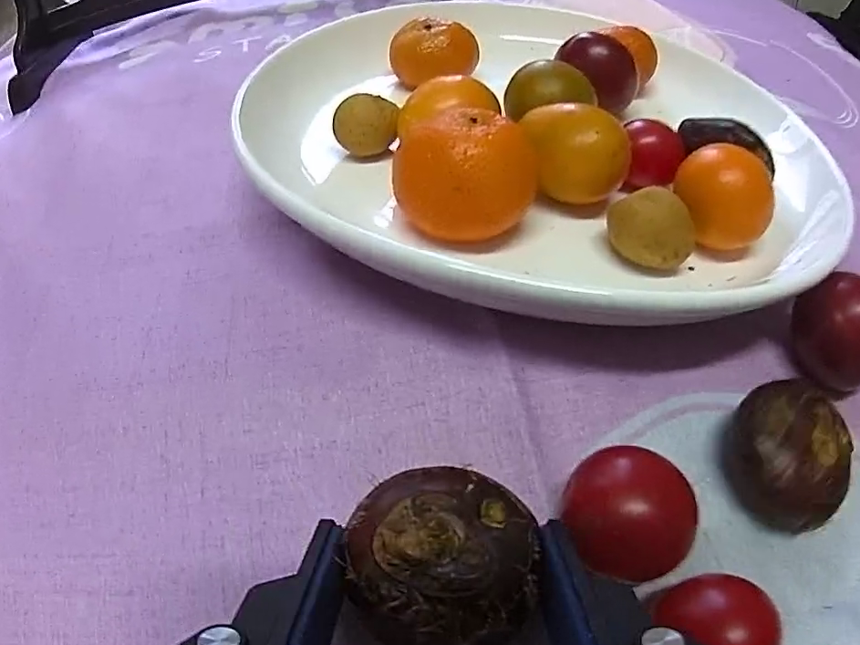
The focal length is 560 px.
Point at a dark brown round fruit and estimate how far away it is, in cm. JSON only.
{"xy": [441, 559], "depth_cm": 10.4}
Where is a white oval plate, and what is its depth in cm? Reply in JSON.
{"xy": [538, 295], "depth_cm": 12.8}
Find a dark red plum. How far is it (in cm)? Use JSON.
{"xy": [844, 332], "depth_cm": 13.8}
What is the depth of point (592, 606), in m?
0.089
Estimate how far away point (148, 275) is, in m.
0.176
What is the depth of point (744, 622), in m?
0.094
